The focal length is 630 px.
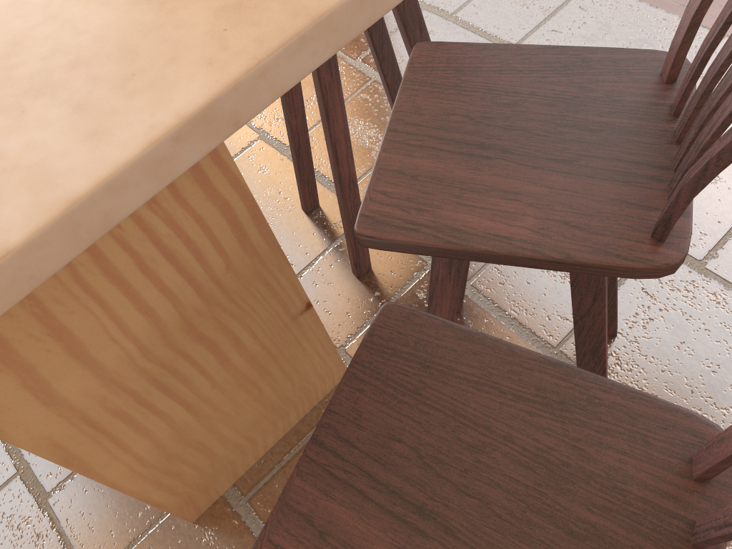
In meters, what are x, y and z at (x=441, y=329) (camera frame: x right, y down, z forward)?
(0.09, 0.07, 0.77)

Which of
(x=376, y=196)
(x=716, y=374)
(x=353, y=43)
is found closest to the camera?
(x=376, y=196)

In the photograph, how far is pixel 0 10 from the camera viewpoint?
1.85 feet

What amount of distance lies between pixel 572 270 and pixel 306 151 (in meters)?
1.13

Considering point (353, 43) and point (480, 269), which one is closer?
point (480, 269)

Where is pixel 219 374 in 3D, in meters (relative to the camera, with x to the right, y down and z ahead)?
(-0.29, 0.20, 1.28)

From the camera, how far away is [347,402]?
74 centimetres

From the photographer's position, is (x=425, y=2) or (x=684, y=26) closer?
(x=684, y=26)

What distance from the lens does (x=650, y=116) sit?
0.87 metres

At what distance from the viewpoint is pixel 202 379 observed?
1247 mm

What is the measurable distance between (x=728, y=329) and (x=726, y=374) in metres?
0.12

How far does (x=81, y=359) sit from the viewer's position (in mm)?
992

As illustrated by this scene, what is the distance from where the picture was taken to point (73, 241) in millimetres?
437

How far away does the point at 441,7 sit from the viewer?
240cm

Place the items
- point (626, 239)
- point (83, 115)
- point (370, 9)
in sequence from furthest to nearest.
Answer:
1. point (626, 239)
2. point (370, 9)
3. point (83, 115)

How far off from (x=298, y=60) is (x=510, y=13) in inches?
81.4

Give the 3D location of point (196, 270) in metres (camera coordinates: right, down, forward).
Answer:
(-0.28, -0.01, 1.06)

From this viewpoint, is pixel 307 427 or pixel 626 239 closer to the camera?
pixel 626 239

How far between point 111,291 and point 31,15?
1.59 ft

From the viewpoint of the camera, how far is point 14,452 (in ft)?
5.77

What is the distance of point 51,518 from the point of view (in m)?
1.64

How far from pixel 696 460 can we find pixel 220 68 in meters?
0.57

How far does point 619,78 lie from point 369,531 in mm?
710
